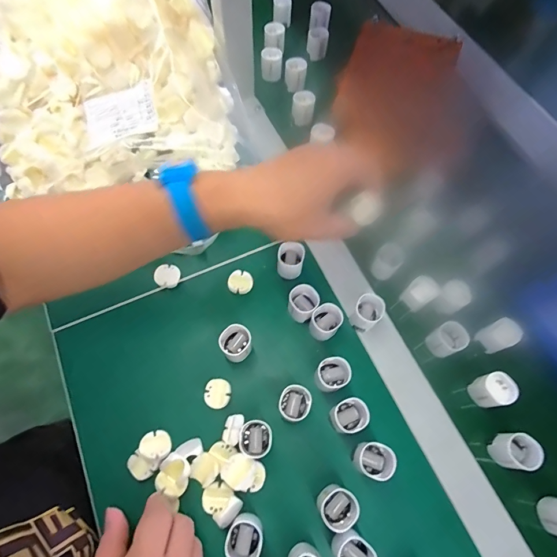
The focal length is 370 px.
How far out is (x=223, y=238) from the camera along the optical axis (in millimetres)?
433

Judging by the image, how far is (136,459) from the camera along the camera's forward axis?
0.339 metres

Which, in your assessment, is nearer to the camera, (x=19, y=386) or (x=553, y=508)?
(x=553, y=508)

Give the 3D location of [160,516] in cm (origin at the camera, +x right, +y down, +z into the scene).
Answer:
(-8.8, 17.8, 27.4)

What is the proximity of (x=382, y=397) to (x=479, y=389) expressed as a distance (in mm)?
98

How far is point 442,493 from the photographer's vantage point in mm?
329

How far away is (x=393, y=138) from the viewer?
61.8 centimetres

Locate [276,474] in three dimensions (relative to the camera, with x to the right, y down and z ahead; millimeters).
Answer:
(-2, 184, 344)

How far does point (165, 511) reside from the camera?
0.919 feet

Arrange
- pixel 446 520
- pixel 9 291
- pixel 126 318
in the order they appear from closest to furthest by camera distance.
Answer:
pixel 9 291, pixel 446 520, pixel 126 318

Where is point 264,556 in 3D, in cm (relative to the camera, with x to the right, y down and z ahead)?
(-1.2, 24.1, 31.9)

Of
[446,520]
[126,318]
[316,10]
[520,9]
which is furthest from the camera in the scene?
[520,9]

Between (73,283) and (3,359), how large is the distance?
38.70 inches

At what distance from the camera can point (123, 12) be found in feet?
1.452

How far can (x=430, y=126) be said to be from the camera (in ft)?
1.966

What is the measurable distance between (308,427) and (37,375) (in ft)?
3.341

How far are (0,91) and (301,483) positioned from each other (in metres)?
0.525

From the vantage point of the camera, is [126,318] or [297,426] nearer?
[297,426]

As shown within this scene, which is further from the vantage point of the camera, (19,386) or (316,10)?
(19,386)

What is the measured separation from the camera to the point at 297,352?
388 millimetres

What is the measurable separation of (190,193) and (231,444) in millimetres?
224

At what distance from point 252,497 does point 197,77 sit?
1.602ft

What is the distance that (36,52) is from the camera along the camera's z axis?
0.414 metres
